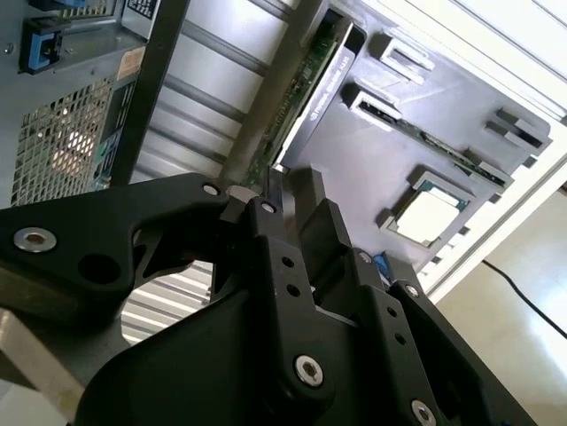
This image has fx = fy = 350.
The point at (x=83, y=148) is how far from the camera? Reply in plain English.
From the lens, the point at (x=83, y=148) is about 19.9cm away.
I need to know: is the point at (x=388, y=27) over 10cm from the camera?
Yep.
which one closer to camera, the point at (x=114, y=169) or the point at (x=476, y=327)? Reply in plain English.
Looking at the point at (x=114, y=169) and the point at (x=476, y=327), what sits nearer the lens is the point at (x=114, y=169).
From this vantage point, how far off is the point at (x=314, y=59)? Reply in plain English.
From where the picture was taken, the point at (x=314, y=59) is about 19.9cm away.
Of the point at (x=542, y=270) and the point at (x=341, y=388), which sits deeper in the scene? Reply in plain English.
Of the point at (x=542, y=270) and the point at (x=341, y=388), the more distant from the viewpoint is the point at (x=542, y=270).
What's the spatial distance between the point at (x=476, y=327) and the point at (x=341, y=388)? Reply in plain English.
The real-world distance between the point at (x=476, y=327) and the point at (x=341, y=388) is approximately 190.1cm.
